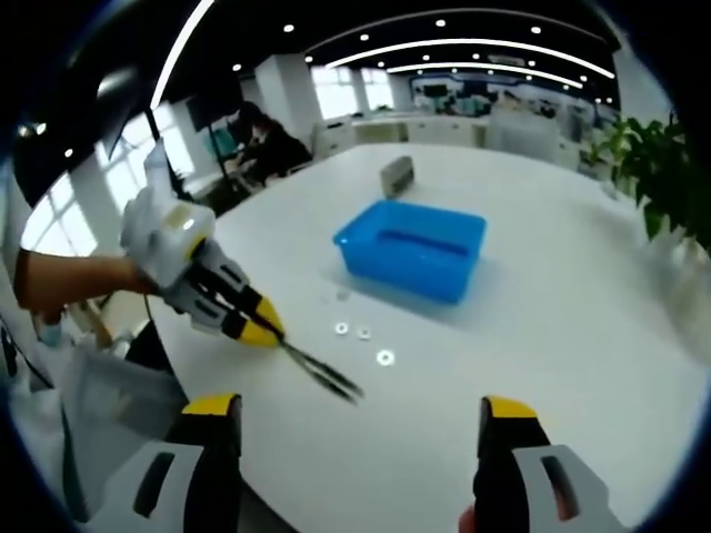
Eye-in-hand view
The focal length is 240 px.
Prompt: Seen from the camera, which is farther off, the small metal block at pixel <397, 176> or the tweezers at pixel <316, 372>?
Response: The small metal block.

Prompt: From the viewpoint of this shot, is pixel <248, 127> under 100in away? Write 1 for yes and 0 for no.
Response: 1

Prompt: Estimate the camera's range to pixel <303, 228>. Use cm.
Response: 45.7cm.

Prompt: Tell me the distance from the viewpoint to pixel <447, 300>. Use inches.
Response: 9.8in.

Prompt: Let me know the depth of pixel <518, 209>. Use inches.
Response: 15.2in.

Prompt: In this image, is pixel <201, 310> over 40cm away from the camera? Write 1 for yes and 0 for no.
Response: 0

